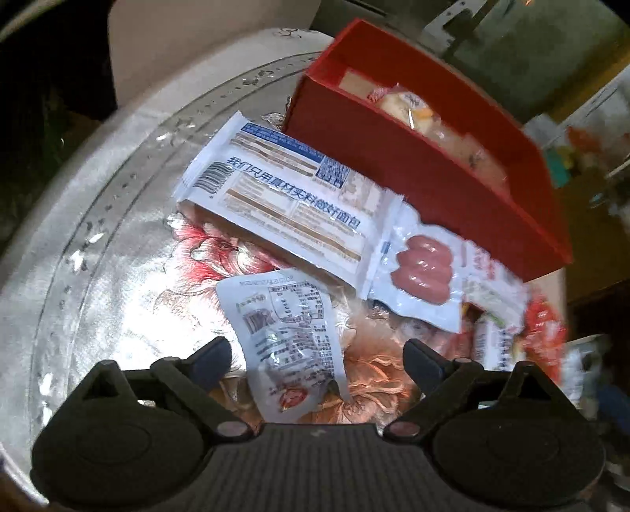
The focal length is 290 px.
the spot at (551,224) depth value	23.2 cm.
the spot at (461,237) → the spot at (206,370) length	23.5 cm.
more remote of the spot at (206,370) and the spot at (461,237)	The spot at (461,237).
camera distance difference the spot at (78,228) vs the spot at (488,490)	12.9 cm.
Euclidean distance the spot at (106,65) to the spot at (551,224)	45.8 cm.
